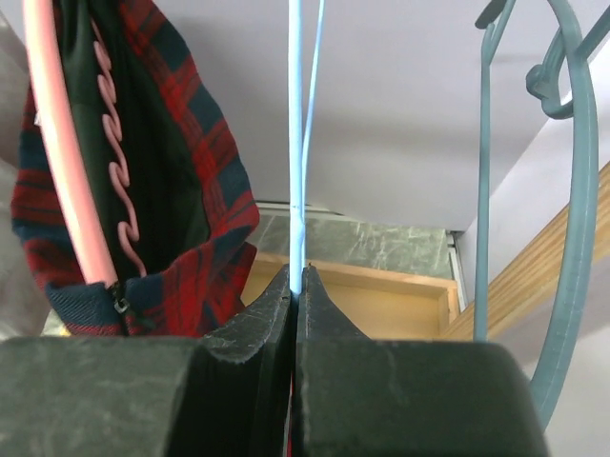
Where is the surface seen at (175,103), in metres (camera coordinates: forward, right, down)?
(0.337, -0.123, -0.111)

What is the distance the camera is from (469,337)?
44.1 centimetres

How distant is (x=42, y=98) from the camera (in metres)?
0.159

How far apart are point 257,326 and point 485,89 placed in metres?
0.486

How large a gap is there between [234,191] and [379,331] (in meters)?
0.407

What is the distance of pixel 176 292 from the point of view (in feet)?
0.551

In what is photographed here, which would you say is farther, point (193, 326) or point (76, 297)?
point (193, 326)

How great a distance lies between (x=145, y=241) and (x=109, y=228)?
0.189 feet

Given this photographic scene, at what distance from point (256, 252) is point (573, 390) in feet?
1.486

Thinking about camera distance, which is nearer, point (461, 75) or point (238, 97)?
point (461, 75)

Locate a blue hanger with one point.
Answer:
(296,143)

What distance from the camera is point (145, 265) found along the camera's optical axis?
0.801 ft

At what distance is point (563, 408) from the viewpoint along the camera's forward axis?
1.384ft

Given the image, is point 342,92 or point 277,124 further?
point 277,124

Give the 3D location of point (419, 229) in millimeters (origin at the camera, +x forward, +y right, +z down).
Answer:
(710, 204, 6)

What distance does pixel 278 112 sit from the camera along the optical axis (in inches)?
21.54

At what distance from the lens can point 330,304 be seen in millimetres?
101

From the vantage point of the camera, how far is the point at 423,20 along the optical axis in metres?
0.408
